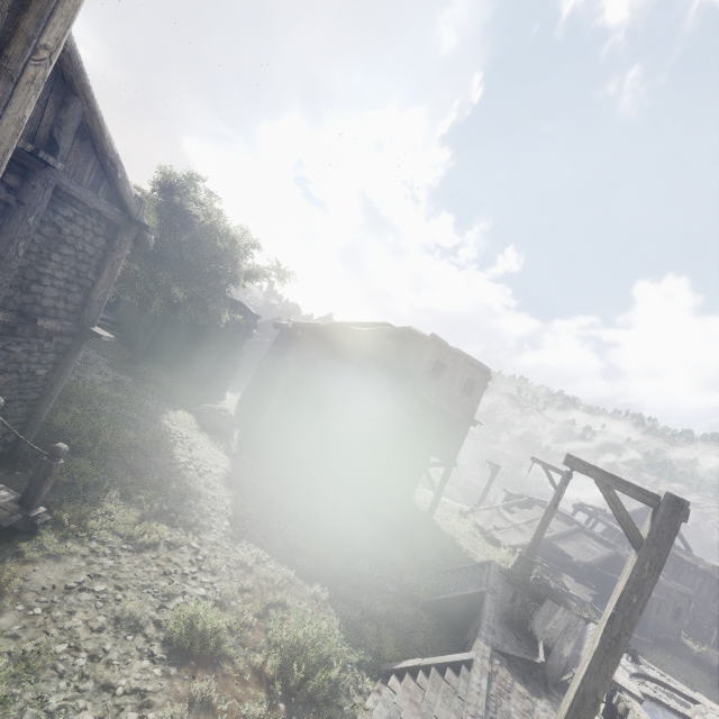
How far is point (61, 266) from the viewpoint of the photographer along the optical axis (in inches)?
305

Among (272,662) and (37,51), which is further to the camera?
(272,662)

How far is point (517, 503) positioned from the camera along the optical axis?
28.8m

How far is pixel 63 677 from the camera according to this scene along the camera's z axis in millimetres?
5184

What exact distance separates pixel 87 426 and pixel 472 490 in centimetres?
5339

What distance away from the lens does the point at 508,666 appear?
26.9 ft

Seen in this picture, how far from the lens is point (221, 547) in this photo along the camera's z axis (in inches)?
385

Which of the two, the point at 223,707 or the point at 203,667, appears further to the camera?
the point at 203,667

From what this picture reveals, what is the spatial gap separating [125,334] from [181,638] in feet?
81.0

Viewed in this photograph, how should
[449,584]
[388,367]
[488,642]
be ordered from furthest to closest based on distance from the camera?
[388,367] → [449,584] → [488,642]

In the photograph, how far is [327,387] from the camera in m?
21.6

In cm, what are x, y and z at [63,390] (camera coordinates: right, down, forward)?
(-1016, 106, 1234)

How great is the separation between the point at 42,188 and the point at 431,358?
15692 millimetres

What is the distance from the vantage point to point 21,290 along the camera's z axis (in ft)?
23.5

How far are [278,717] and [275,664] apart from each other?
0.75 meters

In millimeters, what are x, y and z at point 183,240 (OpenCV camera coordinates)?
(-9269, -6249, 18953)

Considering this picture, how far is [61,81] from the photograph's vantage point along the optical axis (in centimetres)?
625

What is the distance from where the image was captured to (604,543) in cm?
2561

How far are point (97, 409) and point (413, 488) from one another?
1652 cm

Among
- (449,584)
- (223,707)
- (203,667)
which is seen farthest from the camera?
(449,584)

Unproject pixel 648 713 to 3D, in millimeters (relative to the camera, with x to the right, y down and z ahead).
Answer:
(6576, 8057, 8172)

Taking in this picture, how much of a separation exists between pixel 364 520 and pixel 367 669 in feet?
28.7

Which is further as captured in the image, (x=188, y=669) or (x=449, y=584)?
(x=449, y=584)
